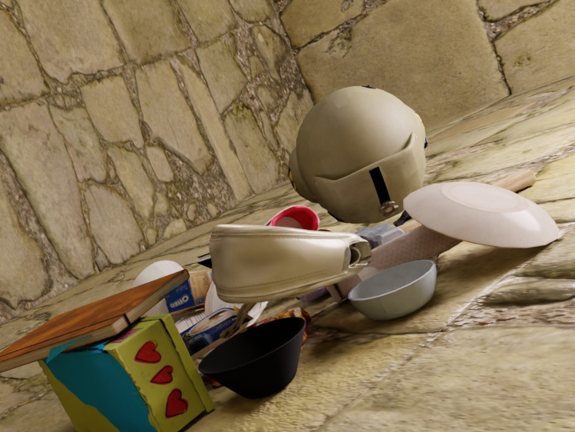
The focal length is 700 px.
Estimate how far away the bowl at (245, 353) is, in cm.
75.1
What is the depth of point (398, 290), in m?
0.80
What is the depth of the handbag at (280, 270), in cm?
86.3
